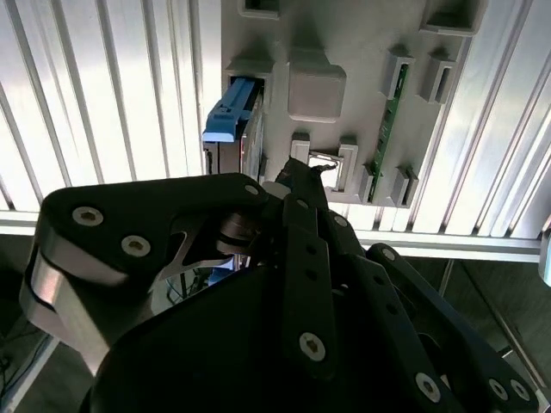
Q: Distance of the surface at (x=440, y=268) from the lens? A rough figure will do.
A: That's 145 centimeters.
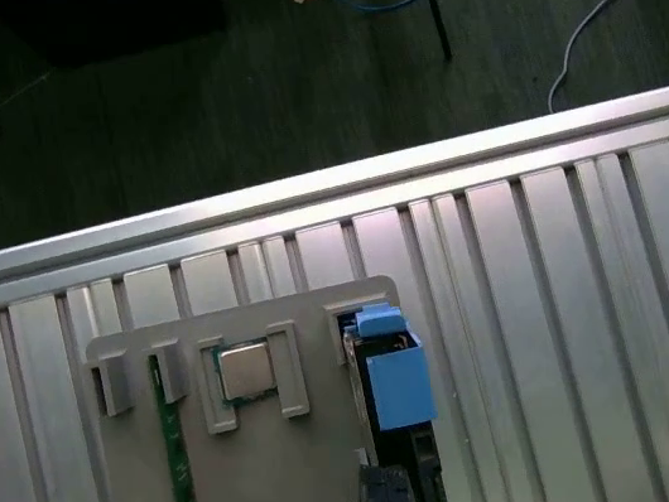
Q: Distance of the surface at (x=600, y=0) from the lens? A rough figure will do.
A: That's 121 centimeters.
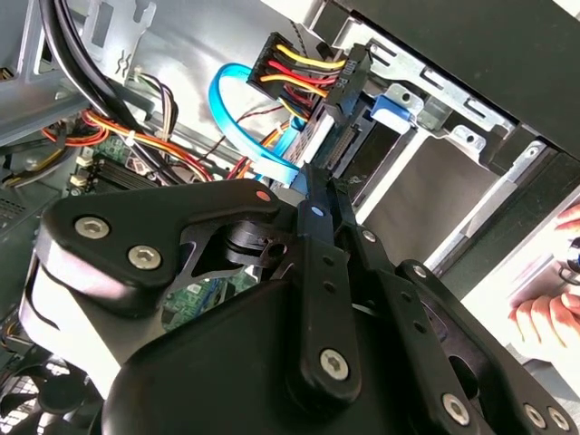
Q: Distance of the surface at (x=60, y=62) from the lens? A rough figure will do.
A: That's 17 centimeters.
